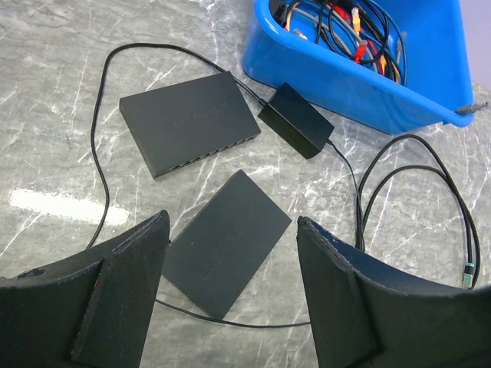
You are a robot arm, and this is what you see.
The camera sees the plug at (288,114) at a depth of 17 inches.
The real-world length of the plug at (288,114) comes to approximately 4 inches.
